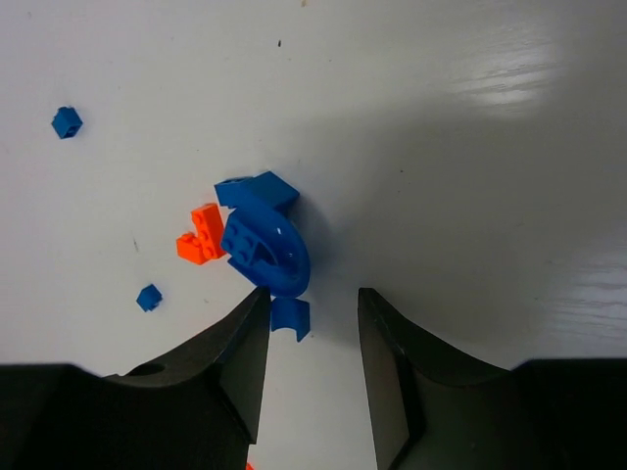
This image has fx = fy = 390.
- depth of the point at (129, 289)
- 24.8 centimetres
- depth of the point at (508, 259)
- 11.6 centimetres
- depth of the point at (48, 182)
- 24.9 centimetres
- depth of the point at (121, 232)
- 22.5 centimetres
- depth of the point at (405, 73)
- 11.0 centimetres
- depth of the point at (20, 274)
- 34.8 centimetres
